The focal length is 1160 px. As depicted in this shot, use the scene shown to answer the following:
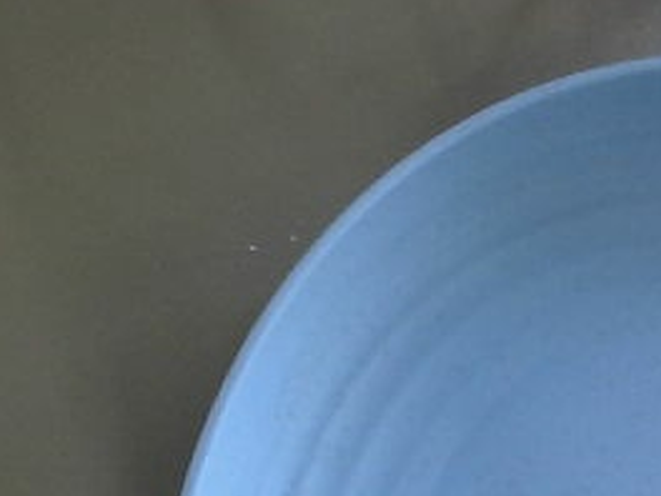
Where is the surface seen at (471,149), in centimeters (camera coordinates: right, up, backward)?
(2.5, 1.8, -21.4)

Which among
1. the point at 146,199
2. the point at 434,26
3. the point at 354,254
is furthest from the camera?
the point at 434,26

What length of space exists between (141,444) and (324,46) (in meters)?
0.09

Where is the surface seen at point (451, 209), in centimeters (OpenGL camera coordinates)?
(2.2, 0.7, -21.7)

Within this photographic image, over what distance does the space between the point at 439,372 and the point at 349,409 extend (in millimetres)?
21

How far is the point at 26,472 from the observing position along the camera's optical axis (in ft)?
0.69

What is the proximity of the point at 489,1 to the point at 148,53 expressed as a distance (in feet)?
0.24

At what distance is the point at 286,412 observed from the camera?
203mm

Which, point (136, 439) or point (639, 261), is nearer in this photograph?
point (136, 439)

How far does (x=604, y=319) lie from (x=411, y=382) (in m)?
0.04

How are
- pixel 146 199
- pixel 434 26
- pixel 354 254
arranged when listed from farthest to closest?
pixel 434 26, pixel 146 199, pixel 354 254

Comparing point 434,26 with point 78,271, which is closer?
point 78,271

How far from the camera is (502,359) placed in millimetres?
229

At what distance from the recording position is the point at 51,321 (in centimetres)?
21.7

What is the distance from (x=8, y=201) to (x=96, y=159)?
0.062 feet

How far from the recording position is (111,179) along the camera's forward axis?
22.6 centimetres

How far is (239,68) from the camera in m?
0.24

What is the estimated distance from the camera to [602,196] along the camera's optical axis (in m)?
0.23

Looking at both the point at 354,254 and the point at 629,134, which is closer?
the point at 354,254

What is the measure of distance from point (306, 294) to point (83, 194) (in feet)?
0.17

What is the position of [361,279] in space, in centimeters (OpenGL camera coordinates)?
(0.5, -0.6, -20.8)

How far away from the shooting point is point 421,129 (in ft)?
0.80

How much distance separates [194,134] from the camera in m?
0.23
